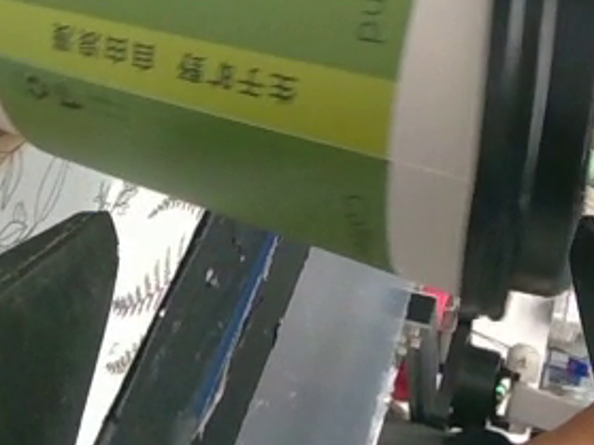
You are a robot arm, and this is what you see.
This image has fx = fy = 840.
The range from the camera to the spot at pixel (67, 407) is 5.1 inches.
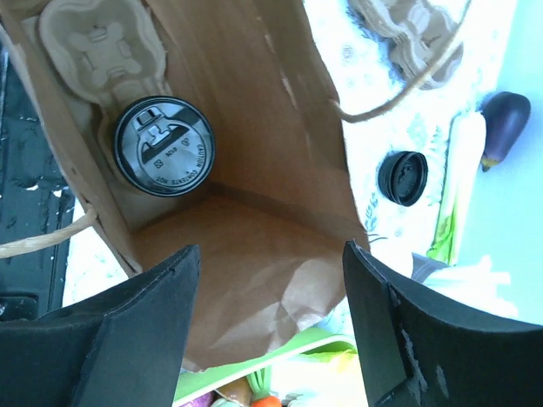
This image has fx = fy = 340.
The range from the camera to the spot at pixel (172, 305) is 4.3 inches.
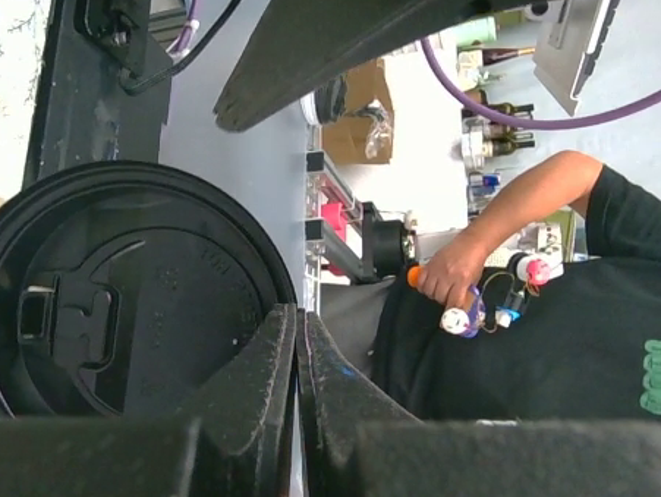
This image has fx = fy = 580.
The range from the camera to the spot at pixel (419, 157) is 94.5 inches.
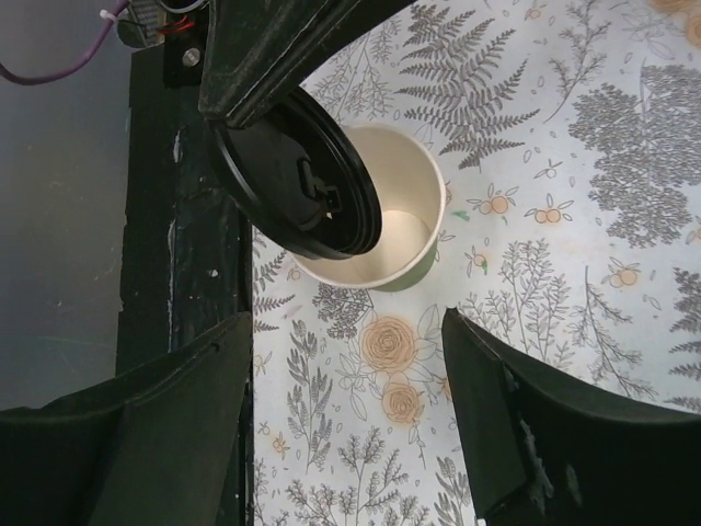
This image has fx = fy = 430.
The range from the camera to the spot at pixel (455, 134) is 12.9 inches.
